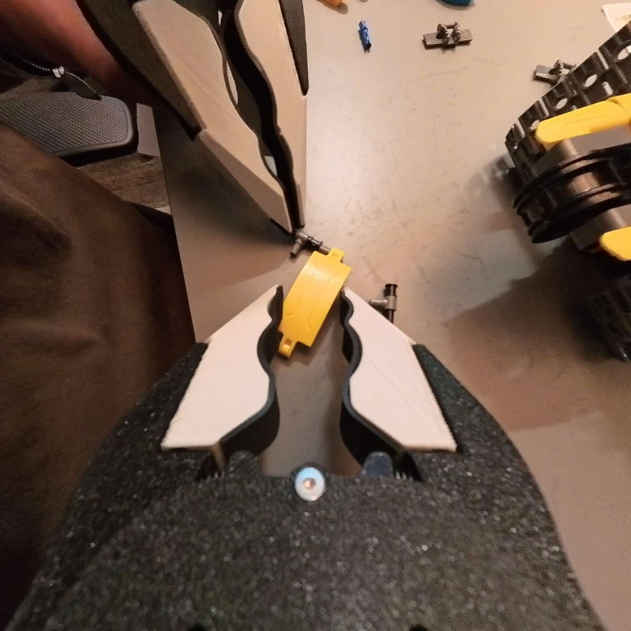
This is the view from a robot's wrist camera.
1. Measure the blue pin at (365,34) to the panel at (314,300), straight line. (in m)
about 0.225 m
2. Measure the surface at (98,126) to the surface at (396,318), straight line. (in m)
about 0.349 m
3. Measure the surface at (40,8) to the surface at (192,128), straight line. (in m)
about 0.088 m
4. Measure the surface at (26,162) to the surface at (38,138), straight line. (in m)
about 0.175 m
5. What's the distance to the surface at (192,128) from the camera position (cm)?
about 11.3 cm
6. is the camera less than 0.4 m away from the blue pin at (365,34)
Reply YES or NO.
YES
